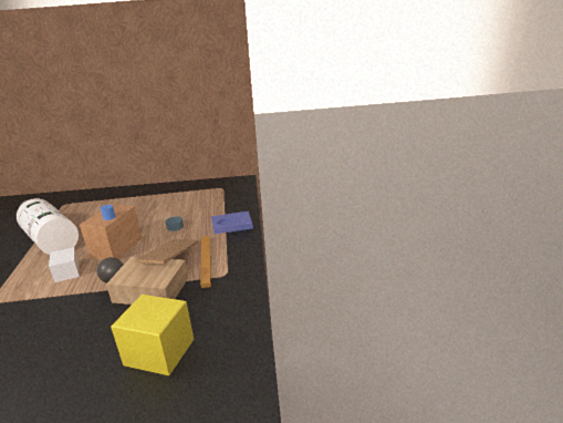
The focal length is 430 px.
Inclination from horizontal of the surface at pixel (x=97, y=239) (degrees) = 90 deg
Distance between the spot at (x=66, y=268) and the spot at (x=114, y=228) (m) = 0.093 m
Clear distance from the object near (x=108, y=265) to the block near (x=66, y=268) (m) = 0.044 m
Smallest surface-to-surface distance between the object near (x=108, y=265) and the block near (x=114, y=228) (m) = 0.041 m
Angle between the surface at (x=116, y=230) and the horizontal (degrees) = 90 deg
